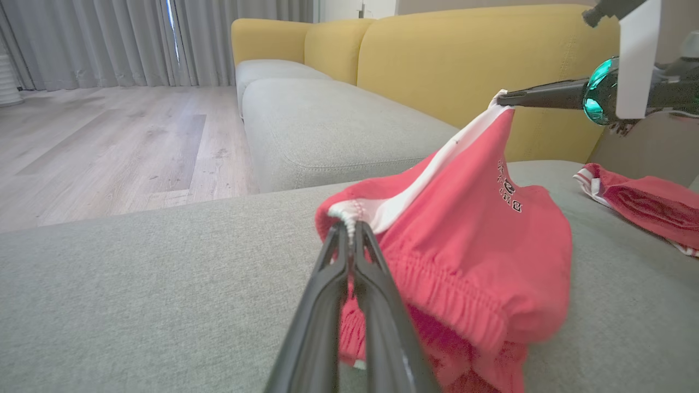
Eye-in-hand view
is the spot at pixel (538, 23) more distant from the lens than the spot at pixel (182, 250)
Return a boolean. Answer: True
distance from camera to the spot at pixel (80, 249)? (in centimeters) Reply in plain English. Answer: Seen from the camera, the spot at pixel (80, 249) lies at a depth of 22.6 centimetres.
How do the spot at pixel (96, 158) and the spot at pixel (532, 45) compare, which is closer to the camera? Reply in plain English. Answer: The spot at pixel (96, 158) and the spot at pixel (532, 45) differ in depth, and the closer of them is the spot at pixel (532, 45).
